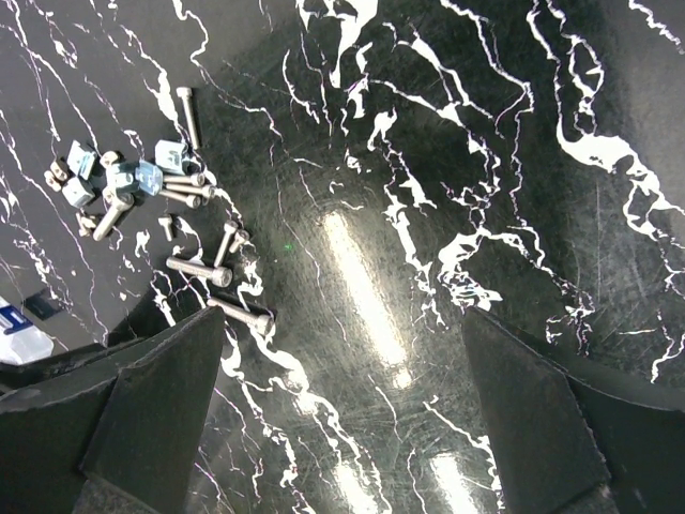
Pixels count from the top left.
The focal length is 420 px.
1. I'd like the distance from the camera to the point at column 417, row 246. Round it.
0.23 m
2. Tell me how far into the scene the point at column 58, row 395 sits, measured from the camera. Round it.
0.07 m
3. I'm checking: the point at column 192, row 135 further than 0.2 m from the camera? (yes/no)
Yes
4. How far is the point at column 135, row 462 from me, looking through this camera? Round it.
0.09 m
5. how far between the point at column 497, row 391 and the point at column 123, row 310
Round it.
0.30 m
